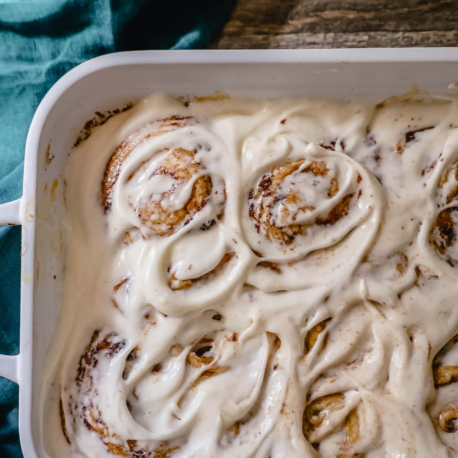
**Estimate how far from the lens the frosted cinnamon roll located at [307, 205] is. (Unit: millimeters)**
Roughly 355 millimeters

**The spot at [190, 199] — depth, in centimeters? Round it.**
Roughly 36 centimeters

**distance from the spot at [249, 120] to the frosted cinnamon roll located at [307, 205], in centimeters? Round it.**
Roughly 5 centimeters

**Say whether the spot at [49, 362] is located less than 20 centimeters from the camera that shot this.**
No

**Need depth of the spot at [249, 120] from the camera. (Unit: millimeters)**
Roughly 363 millimeters

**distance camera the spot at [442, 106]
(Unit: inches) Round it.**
Roughly 14 inches

